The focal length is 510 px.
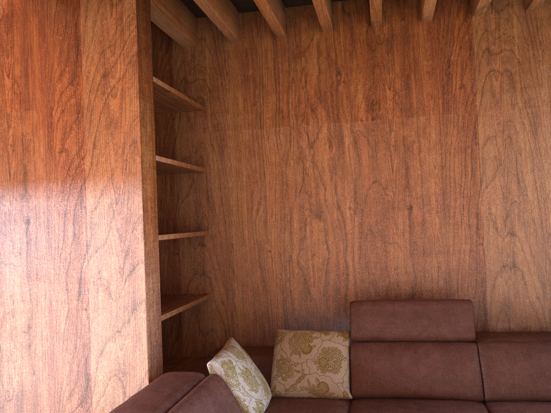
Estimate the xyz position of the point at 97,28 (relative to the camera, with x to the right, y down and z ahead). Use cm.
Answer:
(-81, -81, 235)

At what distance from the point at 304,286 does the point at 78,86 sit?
1.60 meters

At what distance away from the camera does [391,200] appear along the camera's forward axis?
288 centimetres

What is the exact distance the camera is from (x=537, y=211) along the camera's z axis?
271cm

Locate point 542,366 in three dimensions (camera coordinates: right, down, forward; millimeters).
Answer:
(1264, 757, 2387)

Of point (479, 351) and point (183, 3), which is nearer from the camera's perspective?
point (479, 351)

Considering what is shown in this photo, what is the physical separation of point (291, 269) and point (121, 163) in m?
1.18

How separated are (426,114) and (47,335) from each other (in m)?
2.24

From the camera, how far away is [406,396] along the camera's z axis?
8.10 ft

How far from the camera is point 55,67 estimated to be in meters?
2.39

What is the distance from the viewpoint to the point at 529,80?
2733mm

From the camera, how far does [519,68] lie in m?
2.75

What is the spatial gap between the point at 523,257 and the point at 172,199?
204 cm

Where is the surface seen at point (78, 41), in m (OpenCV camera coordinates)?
(-0.90, -0.76, 2.37)

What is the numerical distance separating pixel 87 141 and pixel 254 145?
3.33ft

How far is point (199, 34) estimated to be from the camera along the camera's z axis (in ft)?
10.3

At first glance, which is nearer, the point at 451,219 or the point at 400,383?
the point at 400,383

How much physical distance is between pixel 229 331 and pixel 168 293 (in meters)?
0.45

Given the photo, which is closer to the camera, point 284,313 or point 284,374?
point 284,374

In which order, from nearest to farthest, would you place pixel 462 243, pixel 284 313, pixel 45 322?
pixel 45 322 < pixel 462 243 < pixel 284 313

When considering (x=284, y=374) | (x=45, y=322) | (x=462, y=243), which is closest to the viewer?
(x=45, y=322)

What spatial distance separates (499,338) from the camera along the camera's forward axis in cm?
257

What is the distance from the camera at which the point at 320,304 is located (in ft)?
9.69
